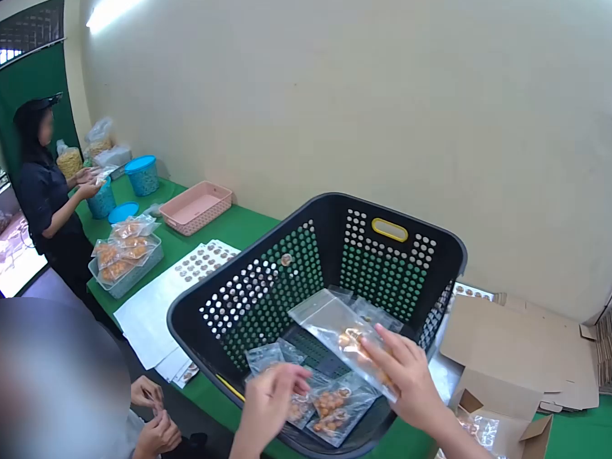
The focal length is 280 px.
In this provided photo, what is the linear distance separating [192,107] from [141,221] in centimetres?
90.4

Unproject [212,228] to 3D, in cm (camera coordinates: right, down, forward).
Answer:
(-45.0, -0.6, 128.1)

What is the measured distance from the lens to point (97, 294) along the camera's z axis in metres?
0.897

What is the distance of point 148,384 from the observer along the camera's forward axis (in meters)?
0.458

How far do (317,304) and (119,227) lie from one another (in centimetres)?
109.1

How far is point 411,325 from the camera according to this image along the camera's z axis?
0.764m

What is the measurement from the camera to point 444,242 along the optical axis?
607mm

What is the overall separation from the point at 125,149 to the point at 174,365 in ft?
5.987

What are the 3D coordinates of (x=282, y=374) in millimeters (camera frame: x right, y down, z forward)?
(-30, 165, 288)

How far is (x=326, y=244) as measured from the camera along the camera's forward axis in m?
0.834

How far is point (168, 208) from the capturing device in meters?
1.277

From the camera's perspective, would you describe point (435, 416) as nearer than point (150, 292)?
Yes

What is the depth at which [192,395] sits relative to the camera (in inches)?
25.75

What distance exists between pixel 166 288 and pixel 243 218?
51.3 cm

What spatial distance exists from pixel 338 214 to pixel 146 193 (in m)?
1.349

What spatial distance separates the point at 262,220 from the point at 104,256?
0.756 metres

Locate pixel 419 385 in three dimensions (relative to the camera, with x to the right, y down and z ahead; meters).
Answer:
(0.129, 0.184, 0.268)

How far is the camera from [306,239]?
781 millimetres

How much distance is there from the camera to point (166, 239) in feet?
3.874
